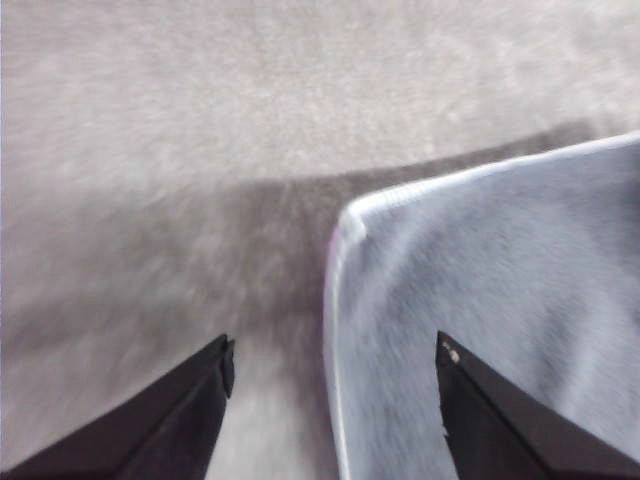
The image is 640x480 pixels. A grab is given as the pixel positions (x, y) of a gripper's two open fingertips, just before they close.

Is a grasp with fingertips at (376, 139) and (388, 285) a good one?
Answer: Yes

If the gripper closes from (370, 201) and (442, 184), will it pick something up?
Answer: No

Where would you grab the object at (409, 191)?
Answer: [[393, 161], [421, 225]]

